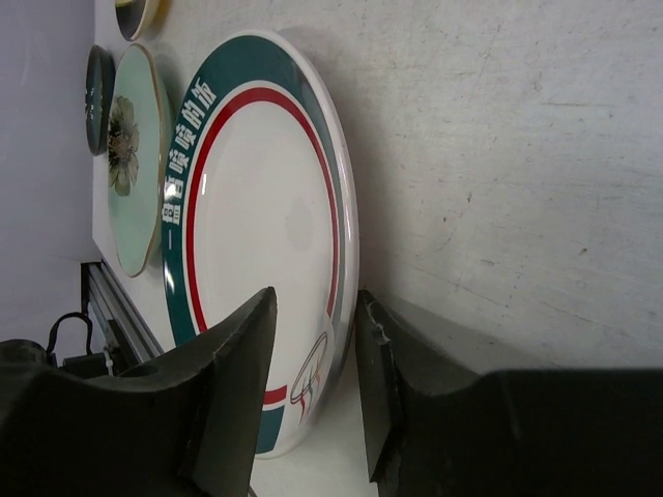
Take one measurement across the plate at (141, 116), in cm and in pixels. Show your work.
Physical span: about 19.3 cm
Edge pixels: (123, 269), (148, 54)
Span in the image = sqrt((148 - 123)^2 + (269 - 54)^2) = 216 px
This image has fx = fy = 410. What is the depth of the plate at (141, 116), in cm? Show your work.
Distance = focal length * physical span / span in the image = 410 * 19.3 / 216 = 36.6 cm
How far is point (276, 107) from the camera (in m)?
0.19
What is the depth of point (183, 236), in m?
0.27
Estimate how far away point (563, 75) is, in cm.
9.9
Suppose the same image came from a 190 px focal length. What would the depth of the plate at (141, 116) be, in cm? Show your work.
Distance = focal length * physical span / span in the image = 190 * 19.3 / 216 = 17.0 cm
